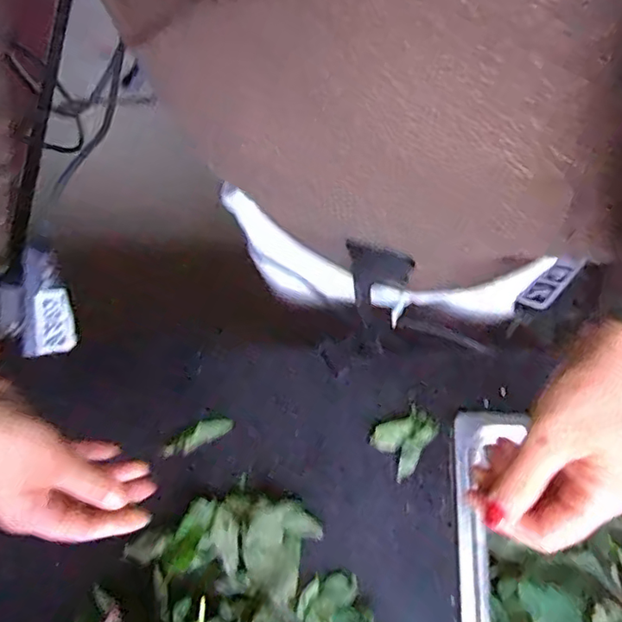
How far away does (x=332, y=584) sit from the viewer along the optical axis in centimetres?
48.9

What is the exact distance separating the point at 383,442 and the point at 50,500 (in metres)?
0.282

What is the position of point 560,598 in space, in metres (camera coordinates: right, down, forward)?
(0.236, 0.272, 0.538)

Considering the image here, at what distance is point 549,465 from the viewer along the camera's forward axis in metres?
0.287

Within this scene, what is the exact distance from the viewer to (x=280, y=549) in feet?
1.607

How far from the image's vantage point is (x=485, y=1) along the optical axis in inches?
5.44

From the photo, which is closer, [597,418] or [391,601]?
[597,418]

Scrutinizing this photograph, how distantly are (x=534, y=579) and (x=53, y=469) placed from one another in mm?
460

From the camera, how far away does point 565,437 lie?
11.06 inches

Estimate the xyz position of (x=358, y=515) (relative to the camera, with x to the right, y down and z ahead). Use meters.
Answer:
(0.043, 0.185, 0.514)

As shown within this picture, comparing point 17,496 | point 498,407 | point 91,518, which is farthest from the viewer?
point 498,407

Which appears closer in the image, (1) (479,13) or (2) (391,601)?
(1) (479,13)

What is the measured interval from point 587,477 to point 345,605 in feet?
0.923

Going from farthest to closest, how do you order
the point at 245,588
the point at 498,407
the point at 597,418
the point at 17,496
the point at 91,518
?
the point at 498,407, the point at 245,588, the point at 91,518, the point at 17,496, the point at 597,418

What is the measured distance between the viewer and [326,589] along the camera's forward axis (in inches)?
19.15

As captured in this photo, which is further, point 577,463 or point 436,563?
point 436,563

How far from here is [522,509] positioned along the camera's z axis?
0.294m

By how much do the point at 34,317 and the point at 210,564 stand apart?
0.260m

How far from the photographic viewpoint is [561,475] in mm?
289

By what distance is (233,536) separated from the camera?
1.598ft

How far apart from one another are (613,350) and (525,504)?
0.295ft

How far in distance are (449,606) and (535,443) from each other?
0.852 ft

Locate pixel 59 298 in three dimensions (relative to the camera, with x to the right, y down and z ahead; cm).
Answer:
(-15.6, -0.8, 35.3)
